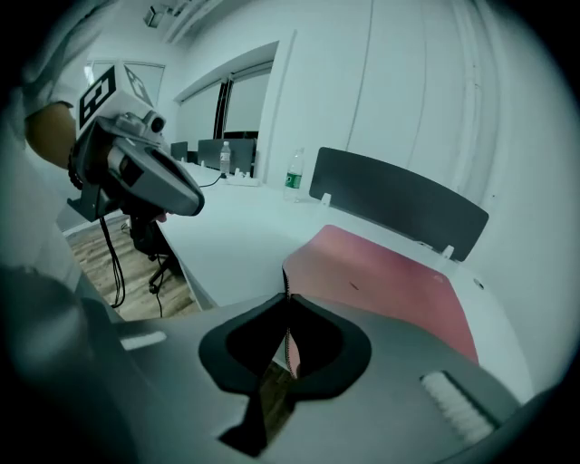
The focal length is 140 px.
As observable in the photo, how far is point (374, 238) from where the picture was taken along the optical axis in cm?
41.5

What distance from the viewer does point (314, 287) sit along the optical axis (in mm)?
213

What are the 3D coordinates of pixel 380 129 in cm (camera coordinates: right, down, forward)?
(41.3, -45.8, 47.9)

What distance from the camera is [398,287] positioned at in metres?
0.23

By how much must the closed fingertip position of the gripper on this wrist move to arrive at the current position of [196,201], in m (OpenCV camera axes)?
(-0.079, -0.078, 0.003)

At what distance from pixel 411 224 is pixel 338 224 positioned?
0.33 metres

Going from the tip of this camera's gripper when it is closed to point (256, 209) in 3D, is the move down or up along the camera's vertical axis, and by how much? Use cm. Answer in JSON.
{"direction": "up", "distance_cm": 11.6}

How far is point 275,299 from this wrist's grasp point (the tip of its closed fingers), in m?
0.01

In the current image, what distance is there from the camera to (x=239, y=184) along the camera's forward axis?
695mm

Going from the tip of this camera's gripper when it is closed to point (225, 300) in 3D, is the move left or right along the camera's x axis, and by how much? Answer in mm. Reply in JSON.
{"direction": "left", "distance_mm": 83}

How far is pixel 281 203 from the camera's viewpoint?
54.7cm

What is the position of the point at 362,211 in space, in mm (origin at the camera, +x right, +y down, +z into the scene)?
(314, -73, 549)

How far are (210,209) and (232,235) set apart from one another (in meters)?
0.17

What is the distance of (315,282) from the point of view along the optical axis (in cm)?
22.3

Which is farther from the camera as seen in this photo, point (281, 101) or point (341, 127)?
point (281, 101)

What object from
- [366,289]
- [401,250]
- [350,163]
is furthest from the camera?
[350,163]

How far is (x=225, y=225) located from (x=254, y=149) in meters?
0.66

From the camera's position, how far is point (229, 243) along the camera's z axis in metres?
0.27

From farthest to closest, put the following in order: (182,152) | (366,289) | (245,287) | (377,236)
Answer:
(182,152) > (377,236) > (366,289) > (245,287)

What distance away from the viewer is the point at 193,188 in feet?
0.39

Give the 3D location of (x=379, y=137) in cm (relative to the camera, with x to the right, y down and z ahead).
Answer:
(41.0, -42.2, 49.6)

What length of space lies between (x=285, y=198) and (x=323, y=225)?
0.739 feet

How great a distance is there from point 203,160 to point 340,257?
1.41 metres

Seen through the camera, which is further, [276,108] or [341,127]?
[276,108]

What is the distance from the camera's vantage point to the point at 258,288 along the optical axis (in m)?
0.19

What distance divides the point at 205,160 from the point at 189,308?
123.1 centimetres
